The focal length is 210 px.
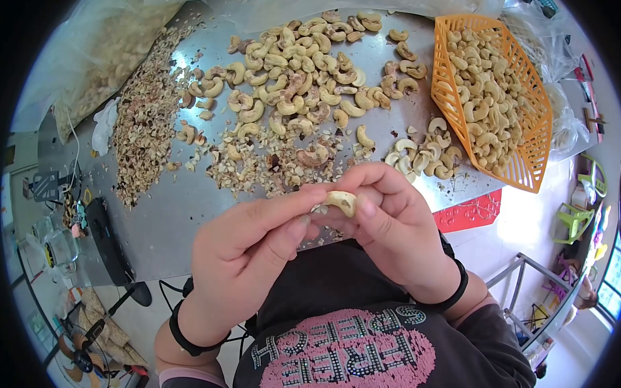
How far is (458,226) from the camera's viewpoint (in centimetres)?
45.0

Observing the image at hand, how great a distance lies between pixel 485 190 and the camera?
21.5 cm

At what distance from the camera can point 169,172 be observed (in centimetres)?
21.8

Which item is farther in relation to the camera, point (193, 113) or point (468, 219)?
point (468, 219)

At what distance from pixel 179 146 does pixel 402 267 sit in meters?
0.27

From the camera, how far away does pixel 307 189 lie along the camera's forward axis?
0.12m

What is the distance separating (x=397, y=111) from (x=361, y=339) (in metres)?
0.24

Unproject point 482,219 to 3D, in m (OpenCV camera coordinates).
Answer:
(0.496, 0.065, 0.448)

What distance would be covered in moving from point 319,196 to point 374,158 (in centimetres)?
11.5

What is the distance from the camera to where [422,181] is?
0.704ft

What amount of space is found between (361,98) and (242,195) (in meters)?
0.16

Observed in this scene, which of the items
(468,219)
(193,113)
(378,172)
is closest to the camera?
(378,172)

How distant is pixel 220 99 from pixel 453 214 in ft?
1.78

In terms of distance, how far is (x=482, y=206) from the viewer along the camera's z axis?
434mm

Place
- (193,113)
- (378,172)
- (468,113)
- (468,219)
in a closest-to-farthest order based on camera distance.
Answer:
(378,172), (468,113), (193,113), (468,219)

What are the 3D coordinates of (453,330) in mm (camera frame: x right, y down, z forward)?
(149, 140, 144)

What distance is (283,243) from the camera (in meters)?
0.12

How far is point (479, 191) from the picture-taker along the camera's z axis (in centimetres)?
21.5

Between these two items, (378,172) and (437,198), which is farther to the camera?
(437,198)

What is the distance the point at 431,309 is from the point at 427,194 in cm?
13.6

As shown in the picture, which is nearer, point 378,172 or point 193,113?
point 378,172

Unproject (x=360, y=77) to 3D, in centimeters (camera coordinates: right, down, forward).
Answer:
(5.2, -12.5, 19.2)

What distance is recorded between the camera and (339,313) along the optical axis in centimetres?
21.2
